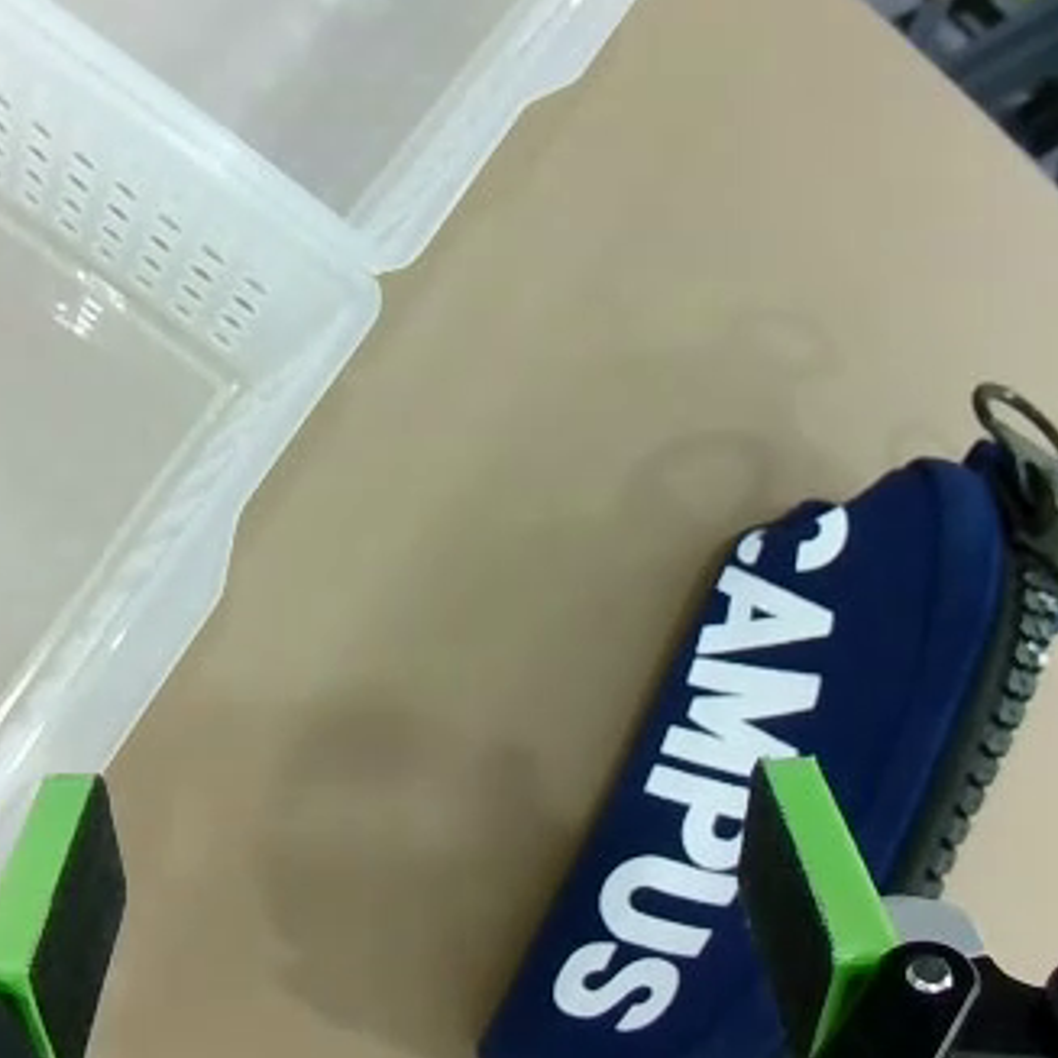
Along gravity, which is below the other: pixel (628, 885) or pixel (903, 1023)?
pixel (628, 885)
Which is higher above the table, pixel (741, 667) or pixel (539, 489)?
pixel (741, 667)
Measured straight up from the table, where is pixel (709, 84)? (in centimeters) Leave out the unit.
0.0
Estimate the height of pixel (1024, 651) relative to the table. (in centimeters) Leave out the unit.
9.7
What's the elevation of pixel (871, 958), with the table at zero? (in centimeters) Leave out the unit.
20.3
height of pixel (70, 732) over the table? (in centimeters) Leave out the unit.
7.1
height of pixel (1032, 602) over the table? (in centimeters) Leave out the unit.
9.3
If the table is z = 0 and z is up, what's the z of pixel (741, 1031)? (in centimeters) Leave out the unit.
8.1
